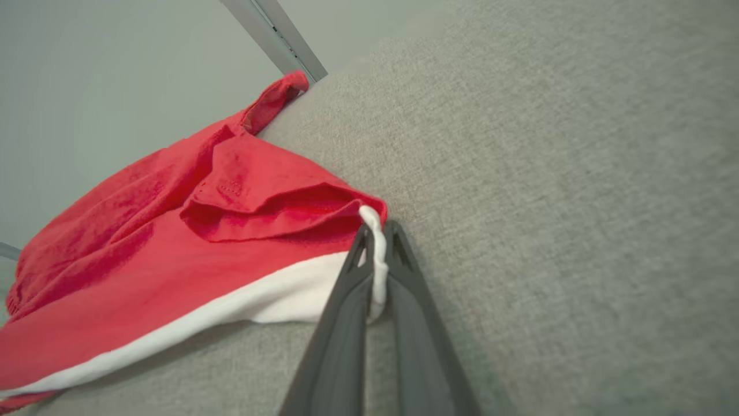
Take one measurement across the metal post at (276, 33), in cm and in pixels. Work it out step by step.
Physical size ≈ 7.0 cm
Opposite edges: (261, 48), (291, 21)
Size in pixels = √((291 - 261)² + (48 - 21)²) = 40 px
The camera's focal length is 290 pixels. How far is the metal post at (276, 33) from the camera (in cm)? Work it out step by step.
Depth = focal length × physical size / size in pixels = 290 × 7.0 / 40 = 50.8 cm
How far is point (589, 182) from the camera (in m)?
0.085
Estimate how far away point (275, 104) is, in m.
0.241
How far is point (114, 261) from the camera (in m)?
0.167
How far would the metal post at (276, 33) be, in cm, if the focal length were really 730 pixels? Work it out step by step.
Depth = focal length × physical size / size in pixels = 730 × 7.0 / 40 = 127.8 cm
